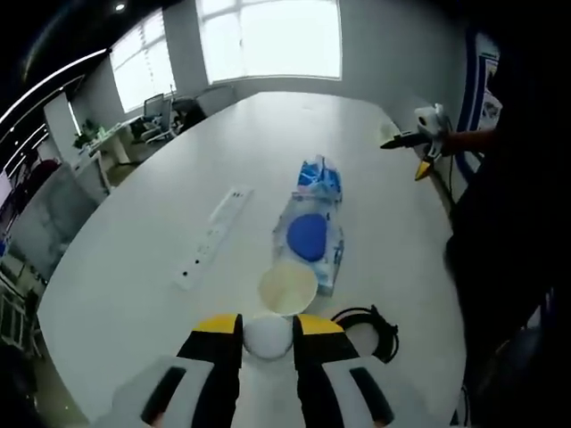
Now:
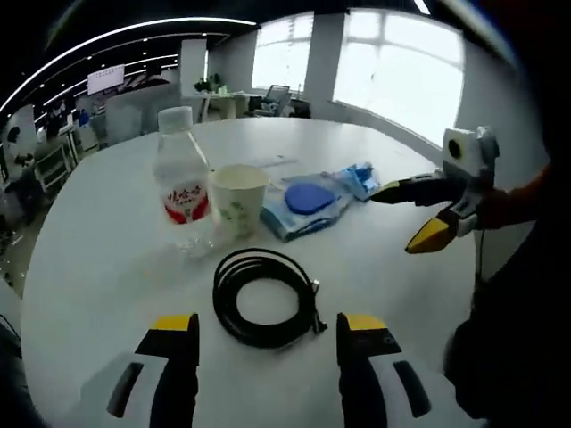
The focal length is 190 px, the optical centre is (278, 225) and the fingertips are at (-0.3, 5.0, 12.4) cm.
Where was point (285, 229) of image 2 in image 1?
[327, 287]
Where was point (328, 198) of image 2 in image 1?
[322, 224]
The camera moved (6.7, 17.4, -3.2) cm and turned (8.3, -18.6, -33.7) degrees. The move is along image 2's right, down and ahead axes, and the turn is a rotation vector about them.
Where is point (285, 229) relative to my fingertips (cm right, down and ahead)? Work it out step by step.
In image 1: (327, 287)
Lens distortion: small
Without the rotation = (327, 287) rotated by (-8.3, 18.6, 33.7) degrees = (341, 368)
Parallax in y = 368 - 229 = 139 px
Pixels from centre = 368 - 225 = 143 px
Depth = (focal length * move down - pixels from centre * move ahead) / parallax = (190 * 17.4 - 143 * (-3.2)) / 139 = (3306 - (-457.6)) / 139 = 3763.6 / 139 = 27.1 cm
Right of the camera = (x - centre x) * depth / focal length = (285 - 278) * 27.1 / 190 = 1.0 cm
Down from the camera = (y - centre y) * depth / focal length = (229 - 225) * 27.1 / 190 = 0.6 cm
From the fingertips = (right, down, depth) - fingertips = (1.0, 0.6, 27.1) - (-0.3, 5.0, 12.4) = (1.3, -4.4, 14.7) cm
Would closing now pinch that exact spot? no
